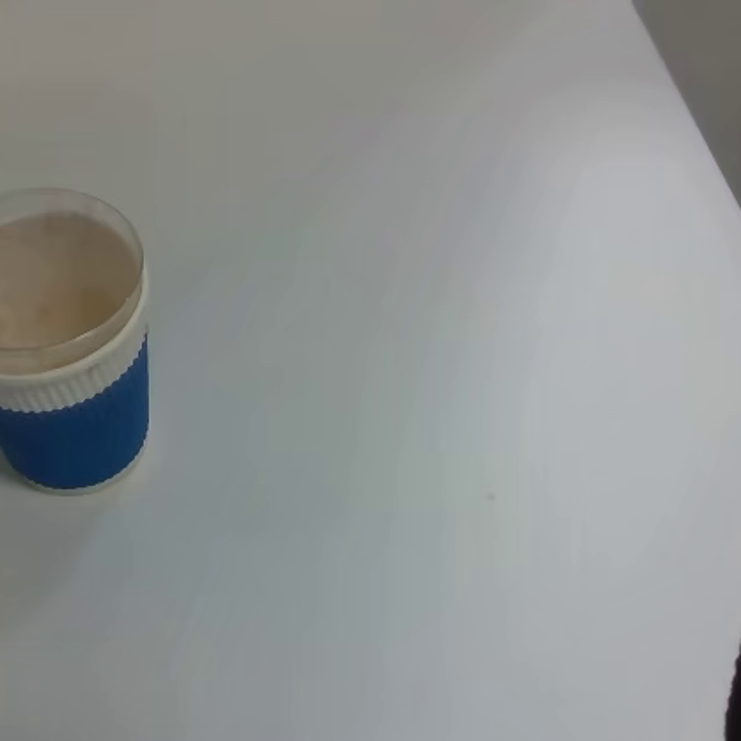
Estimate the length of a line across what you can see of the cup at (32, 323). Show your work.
Real size ~ 10.6 cm
Edges: (32, 190), (32, 484)
Size in pixels = 484 - 190 = 294 px
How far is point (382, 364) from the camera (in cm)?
43.6
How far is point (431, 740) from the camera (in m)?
0.340
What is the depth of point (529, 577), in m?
0.376
